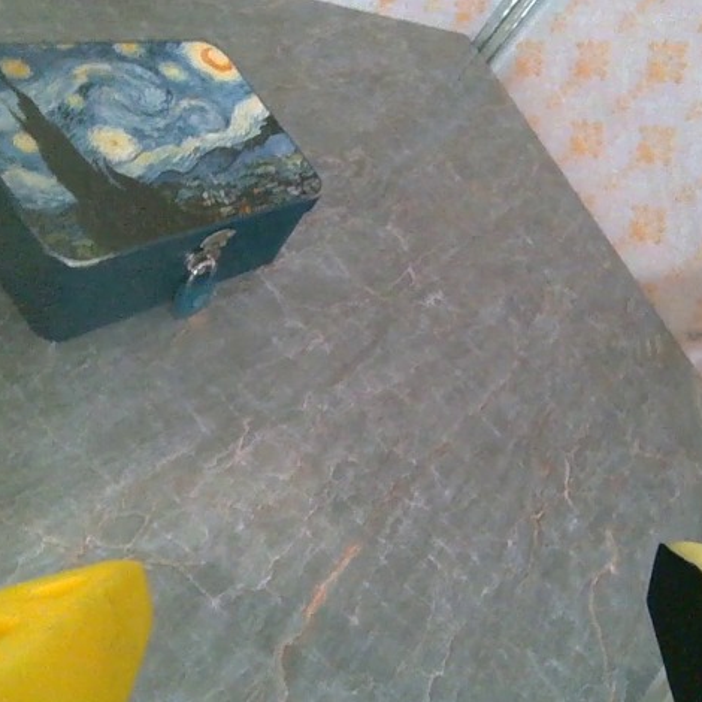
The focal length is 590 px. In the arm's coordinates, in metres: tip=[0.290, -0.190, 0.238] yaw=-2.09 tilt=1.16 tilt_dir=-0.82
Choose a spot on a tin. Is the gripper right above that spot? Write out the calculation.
Tin: at (114, 162)
Going straight down, the gripper lands at: (106, 696)
Gap right in the picture ≈ -0.070 m
Gap up in the picture ≈ 0.221 m
Picture right, in the arm's axes = (cos(yaw), sin(yaw)) = (cos(-2.09), sin(-2.09)) = (-0.496, -0.868)
Picture up, in the arm's axes = (-sin(yaw), cos(yaw)) = (0.868, -0.496)
Move = gap right · picture right + gap up · picture up = -0.070 · (-0.496, -0.868) + 0.221 · (0.868, -0.496) = (0.227, -0.049) m
New position = tip + move = (0.290, -0.190) + (0.227, -0.049) = (0.517, -0.239) m
Distance to move = √(0.227² + (-0.049)²) = 0.232 m
Lined up (within 0.02 m)? 0.232 ≥ 0.02, so no
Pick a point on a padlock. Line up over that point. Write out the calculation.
Padlock: at (196, 289)
Going straight down, the gripper lands at: (106, 696)
Gap right in the picture ≈ -0.008 m (measured parallel to the ground, though from here the point appears right of the landing spot)
Gap up in the picture ≈ 0.205 m
Picture right, in the arm's axes = (cos(yaw), sin(yaw)) = (cos(-2.09), sin(-2.09)) = (-0.496, -0.868)
Picture up, in the arm's axes = (-sin(yaw), cos(yaw)) = (0.868, -0.496)
Move = gap right · picture right + gap up · picture up = -0.008 · (-0.496, -0.868) + 0.205 · (0.868, -0.496) = (0.182, -0.095) m
New position = tip + move = (0.290, -0.190) + (0.182, -0.095) = (0.472, -0.285) m
Distance to move = √(0.182² + (-0.095)²) = 0.205 m
Lined up already (within 0.02 m)? 0.205 ≥ 0.02, so no
